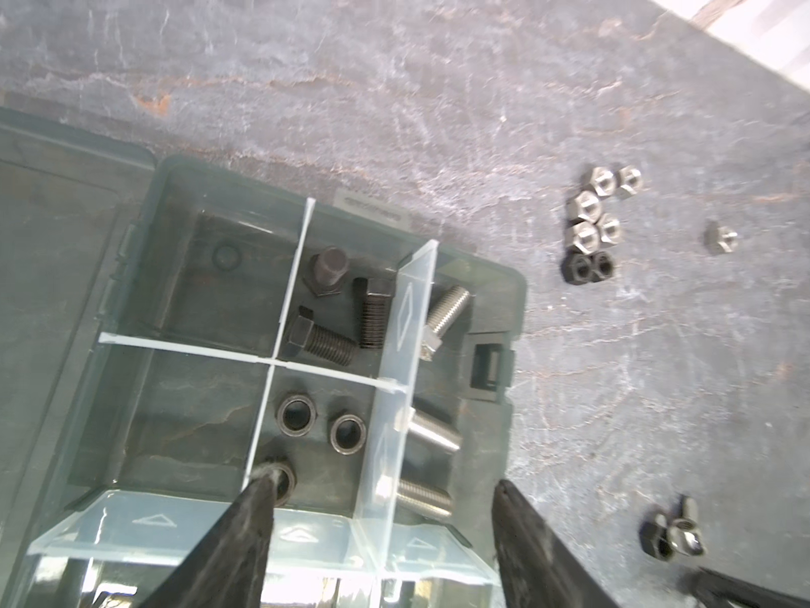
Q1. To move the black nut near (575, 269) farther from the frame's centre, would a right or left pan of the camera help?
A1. left

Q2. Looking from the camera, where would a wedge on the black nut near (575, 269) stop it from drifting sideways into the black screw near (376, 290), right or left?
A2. left

